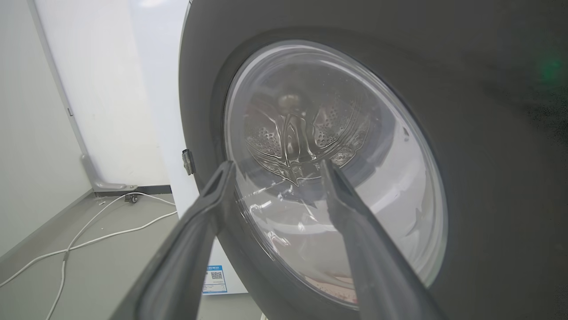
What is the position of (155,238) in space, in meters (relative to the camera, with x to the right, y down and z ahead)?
(-0.504, 0.333, 0.858)

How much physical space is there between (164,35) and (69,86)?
2.895ft

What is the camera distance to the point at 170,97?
0.383 metres

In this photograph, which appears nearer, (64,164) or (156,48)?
(156,48)

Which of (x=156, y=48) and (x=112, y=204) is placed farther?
(x=112, y=204)

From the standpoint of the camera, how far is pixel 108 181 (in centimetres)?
108.5

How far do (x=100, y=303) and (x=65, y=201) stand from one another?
0.584 metres

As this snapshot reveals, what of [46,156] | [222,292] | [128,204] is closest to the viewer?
[222,292]

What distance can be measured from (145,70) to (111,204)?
1018mm

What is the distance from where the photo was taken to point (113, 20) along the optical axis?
77.9 cm

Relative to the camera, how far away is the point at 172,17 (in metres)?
0.336

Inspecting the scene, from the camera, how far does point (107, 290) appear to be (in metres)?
0.656

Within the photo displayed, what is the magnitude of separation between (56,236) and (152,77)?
100.2 centimetres

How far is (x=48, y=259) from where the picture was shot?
767 millimetres

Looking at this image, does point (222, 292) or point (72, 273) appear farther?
point (72, 273)

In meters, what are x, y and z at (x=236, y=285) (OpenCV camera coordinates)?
(-0.122, 0.357, 0.588)

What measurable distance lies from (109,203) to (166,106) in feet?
3.315

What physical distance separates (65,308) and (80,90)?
2.654ft

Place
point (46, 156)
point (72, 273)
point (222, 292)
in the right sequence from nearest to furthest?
point (222, 292) → point (72, 273) → point (46, 156)

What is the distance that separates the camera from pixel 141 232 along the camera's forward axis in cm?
89.1

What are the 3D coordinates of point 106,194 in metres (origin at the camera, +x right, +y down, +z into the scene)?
(-0.908, 0.210, 1.106)

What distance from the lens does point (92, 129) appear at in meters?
0.963

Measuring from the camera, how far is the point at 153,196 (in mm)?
1119
